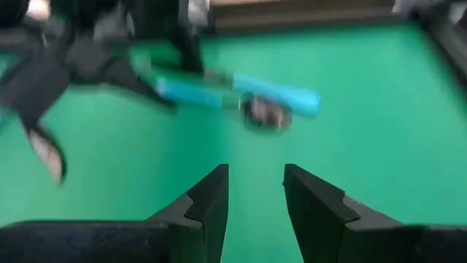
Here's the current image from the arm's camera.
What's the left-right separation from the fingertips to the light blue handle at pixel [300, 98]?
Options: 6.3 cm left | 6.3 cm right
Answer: 6.3 cm right
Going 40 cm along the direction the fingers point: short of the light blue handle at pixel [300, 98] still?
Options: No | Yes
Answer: No
